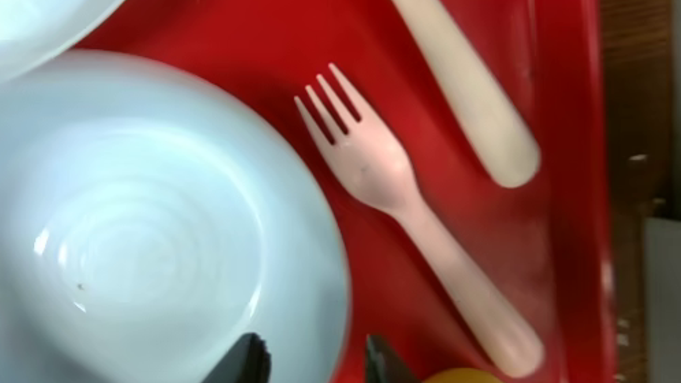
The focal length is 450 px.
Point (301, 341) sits 16.3cm from the camera.
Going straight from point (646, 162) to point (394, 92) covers 12.3cm.
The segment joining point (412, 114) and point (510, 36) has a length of 4.9cm.
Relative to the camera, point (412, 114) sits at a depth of 16.5cm.
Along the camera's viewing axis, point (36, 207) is 13.4cm out.
